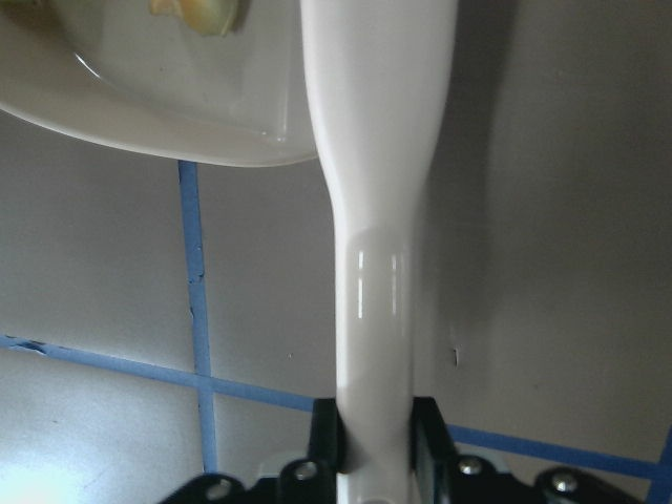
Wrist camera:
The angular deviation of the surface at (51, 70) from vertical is 28 deg.
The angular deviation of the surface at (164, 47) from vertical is 88 deg.
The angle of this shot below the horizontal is 65 deg.
